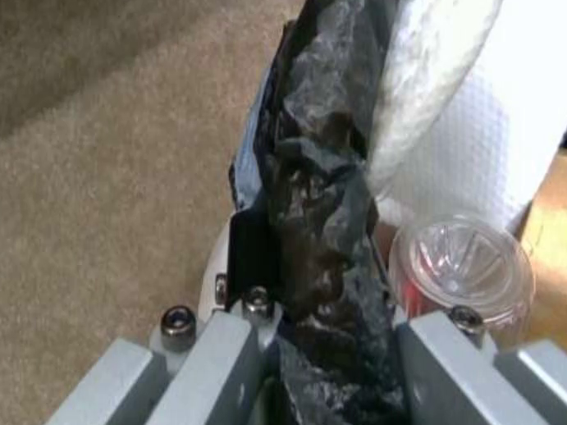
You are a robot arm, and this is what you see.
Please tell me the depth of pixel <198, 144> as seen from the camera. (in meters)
~0.41 m.
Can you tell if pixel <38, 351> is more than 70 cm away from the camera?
No.
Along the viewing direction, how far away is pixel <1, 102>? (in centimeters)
~36 cm.
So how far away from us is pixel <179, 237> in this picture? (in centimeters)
~38 cm.
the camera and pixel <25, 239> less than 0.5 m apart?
Yes.
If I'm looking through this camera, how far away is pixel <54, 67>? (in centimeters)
~39 cm.
